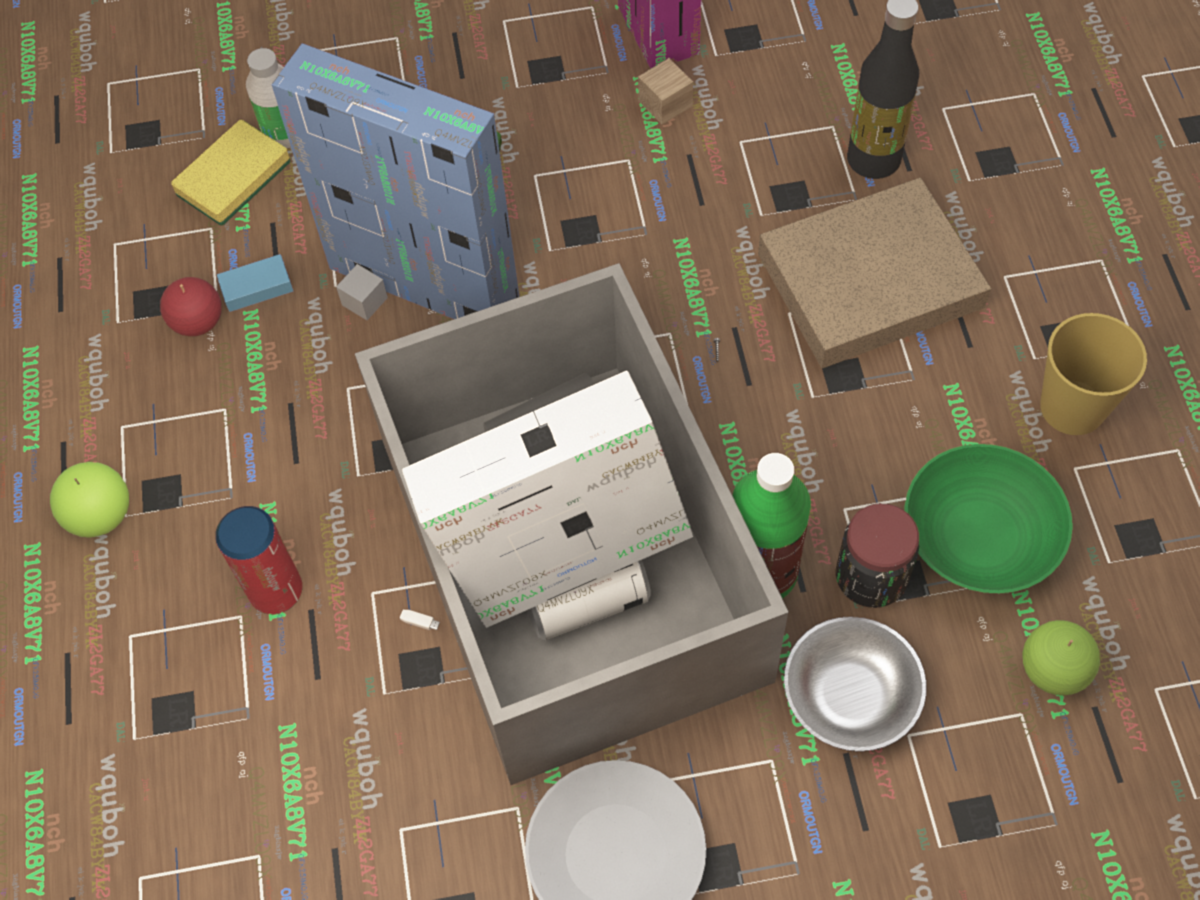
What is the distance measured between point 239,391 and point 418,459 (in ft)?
0.68

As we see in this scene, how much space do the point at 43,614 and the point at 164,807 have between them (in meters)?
0.24

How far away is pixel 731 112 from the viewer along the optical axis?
1.78 metres

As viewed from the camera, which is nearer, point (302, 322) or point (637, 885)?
point (637, 885)

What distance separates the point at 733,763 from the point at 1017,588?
30.7cm

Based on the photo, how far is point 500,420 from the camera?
4.981 feet

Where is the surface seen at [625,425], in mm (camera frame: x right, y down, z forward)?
(21, -20, 1280)

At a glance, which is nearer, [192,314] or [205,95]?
[192,314]

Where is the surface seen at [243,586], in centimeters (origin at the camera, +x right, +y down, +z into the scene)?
(-32.9, 12.6, 146.0)

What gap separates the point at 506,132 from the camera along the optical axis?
5.842 feet

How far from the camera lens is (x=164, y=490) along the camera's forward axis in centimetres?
157.9

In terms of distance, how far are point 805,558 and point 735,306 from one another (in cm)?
29.6

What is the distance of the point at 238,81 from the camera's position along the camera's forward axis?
72.03 inches

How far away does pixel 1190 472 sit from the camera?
1.55 meters

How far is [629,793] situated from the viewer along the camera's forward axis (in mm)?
1408

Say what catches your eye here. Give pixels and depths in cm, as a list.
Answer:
- can (259, 559): 140.5 cm
- cup (1089, 366): 157.7 cm

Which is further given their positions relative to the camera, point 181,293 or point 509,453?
point 181,293

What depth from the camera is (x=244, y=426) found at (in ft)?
5.29
